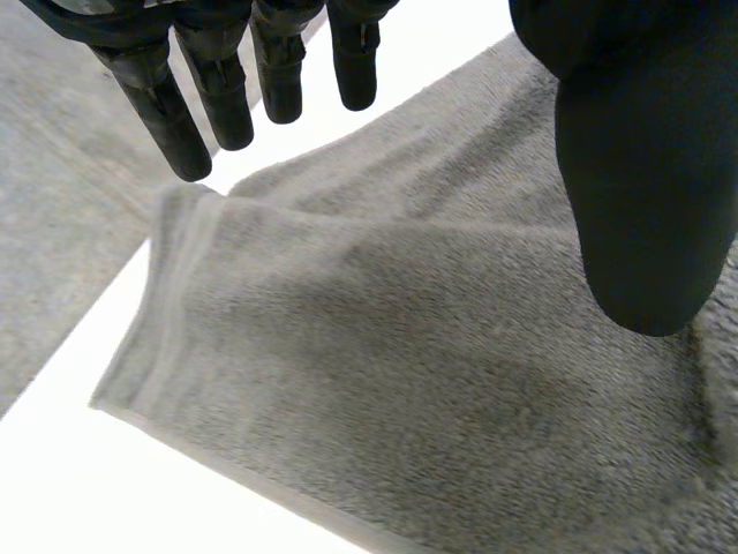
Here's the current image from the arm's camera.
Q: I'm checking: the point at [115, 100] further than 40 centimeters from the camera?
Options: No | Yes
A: Yes
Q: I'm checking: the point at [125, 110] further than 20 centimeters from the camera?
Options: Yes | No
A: Yes
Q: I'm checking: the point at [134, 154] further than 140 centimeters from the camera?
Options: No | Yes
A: No
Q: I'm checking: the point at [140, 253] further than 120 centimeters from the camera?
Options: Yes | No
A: No
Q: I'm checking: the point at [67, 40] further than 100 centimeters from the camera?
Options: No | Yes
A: No
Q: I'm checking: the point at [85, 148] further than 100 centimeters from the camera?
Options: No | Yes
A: No
